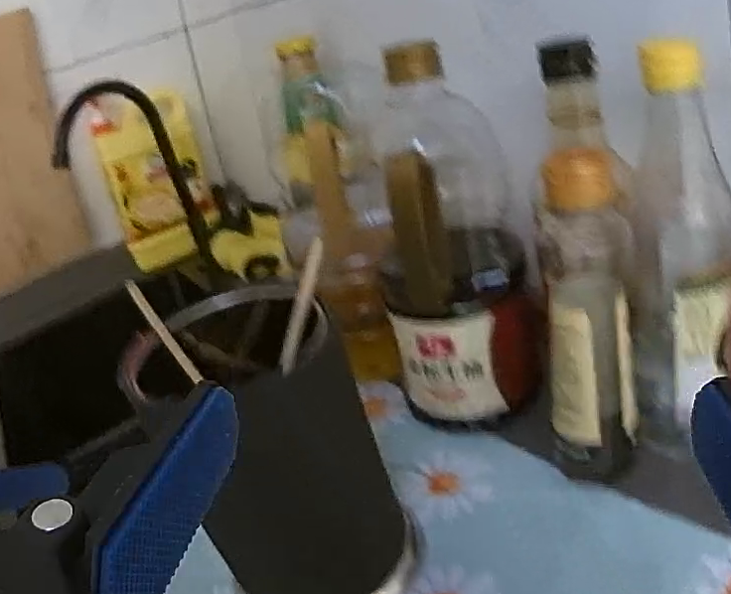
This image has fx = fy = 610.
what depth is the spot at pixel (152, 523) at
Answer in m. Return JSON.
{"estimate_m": 0.09}

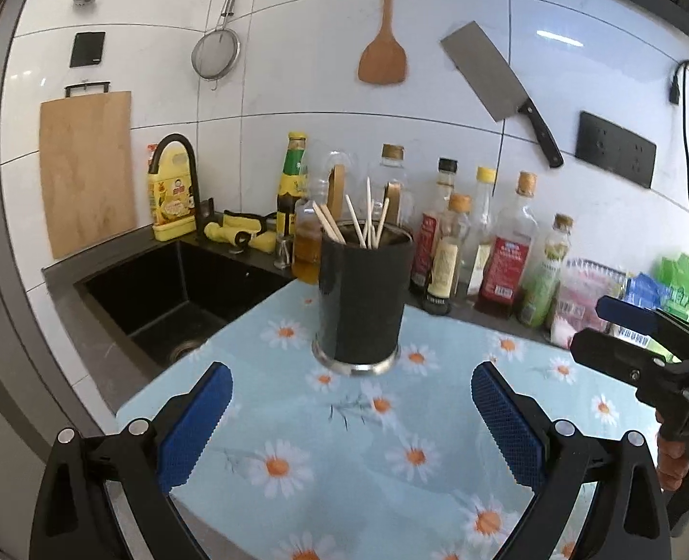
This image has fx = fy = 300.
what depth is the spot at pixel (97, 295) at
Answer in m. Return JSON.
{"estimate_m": 0.52}

